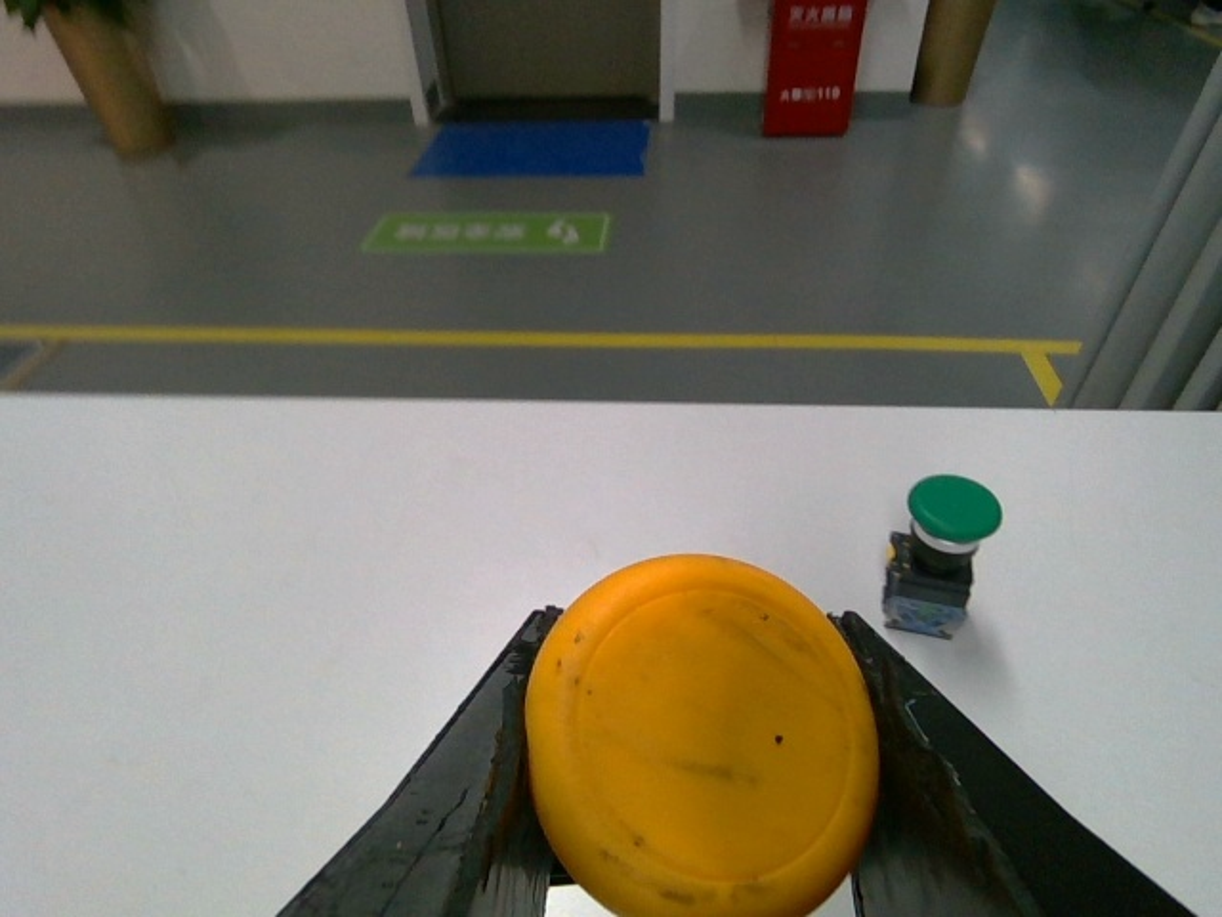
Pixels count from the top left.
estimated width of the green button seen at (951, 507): 3.7 centimetres
